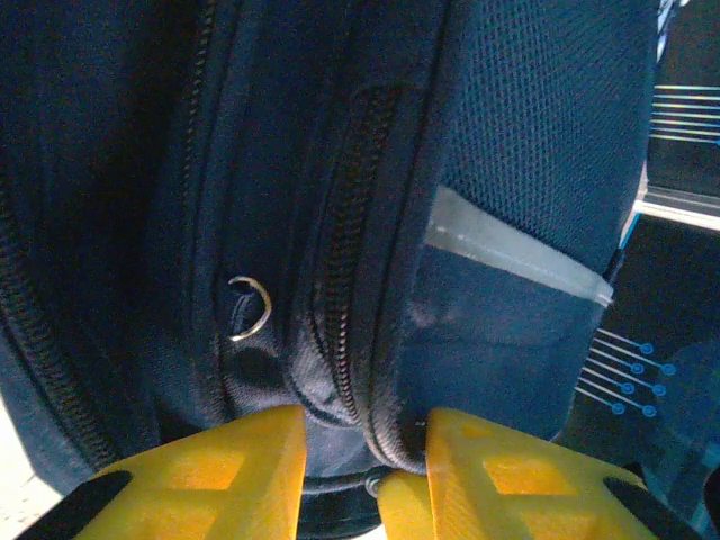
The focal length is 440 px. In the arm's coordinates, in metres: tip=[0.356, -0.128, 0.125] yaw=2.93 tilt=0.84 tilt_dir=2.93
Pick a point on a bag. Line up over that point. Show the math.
Bag: at (351, 210)
Going straight down, the gripper lands at: (365, 430)
Error right in the picture ≈ 0.002 m
Error up in the picture ≈ 0.047 m
Picture right, in the arm's axes = (cos(yaw), sin(yaw)) = (cos(2.93), sin(2.93)) = (-0.978, 0.210)
Picture up, in the arm's axes = (-sin(yaw), cos(yaw)) = (-0.210, -0.978)
Move = error right · picture right + error up · picture up = 0.002 · (-0.978, 0.210) + 0.047 · (-0.210, -0.978) = (-0.012, -0.046) m
Goal = tip + move = (0.356, -0.128) + (-0.012, -0.046) = (0.344, -0.174) m
Distance to move = √((-0.012)² + (-0.046)²) = 0.048 m
Lined up before moving (within 0.02 m)? 0.048 ≥ 0.02, so no
